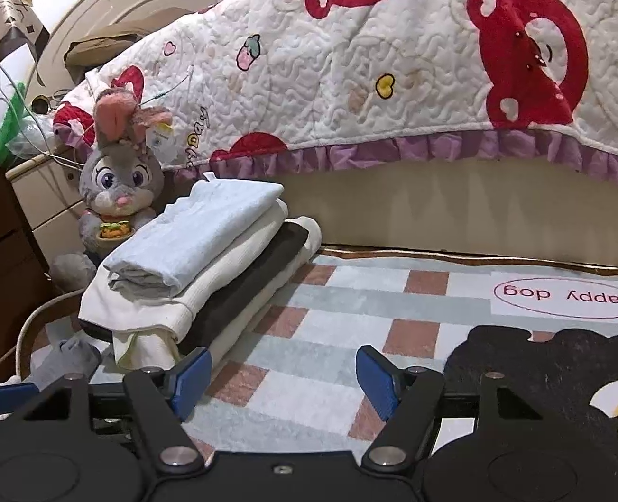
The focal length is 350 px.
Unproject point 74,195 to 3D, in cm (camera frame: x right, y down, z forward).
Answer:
(-61.8, -16.0, 77.8)

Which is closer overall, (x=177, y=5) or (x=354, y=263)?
(x=354, y=263)

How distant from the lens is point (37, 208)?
688 mm

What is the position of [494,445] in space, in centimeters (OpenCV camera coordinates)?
(3.7, 3.7, 5.4)

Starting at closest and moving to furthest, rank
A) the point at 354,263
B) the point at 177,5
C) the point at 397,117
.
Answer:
1. the point at 397,117
2. the point at 354,263
3. the point at 177,5

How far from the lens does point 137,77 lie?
75.8 cm

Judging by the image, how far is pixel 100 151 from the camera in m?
0.672

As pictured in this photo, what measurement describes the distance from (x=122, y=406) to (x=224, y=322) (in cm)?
36.3

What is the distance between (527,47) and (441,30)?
0.443ft

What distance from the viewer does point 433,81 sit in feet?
1.566

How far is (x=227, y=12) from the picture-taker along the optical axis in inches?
23.52

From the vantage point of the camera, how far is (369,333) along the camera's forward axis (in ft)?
1.560

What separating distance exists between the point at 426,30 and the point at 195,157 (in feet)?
1.812

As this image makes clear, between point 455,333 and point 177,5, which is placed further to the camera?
point 177,5

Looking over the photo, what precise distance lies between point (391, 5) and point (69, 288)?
0.818 metres

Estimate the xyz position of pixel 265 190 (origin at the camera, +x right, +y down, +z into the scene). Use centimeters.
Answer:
(-6.7, -9.4, 53.8)

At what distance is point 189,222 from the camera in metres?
0.493

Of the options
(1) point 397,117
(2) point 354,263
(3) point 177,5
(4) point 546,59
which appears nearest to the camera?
(4) point 546,59

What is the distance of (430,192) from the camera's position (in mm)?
580

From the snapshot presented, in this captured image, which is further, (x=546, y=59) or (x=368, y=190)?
(x=368, y=190)

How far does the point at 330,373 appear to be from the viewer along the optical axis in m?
0.424

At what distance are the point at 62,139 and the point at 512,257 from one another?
40.70 inches

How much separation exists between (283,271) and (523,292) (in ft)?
1.294
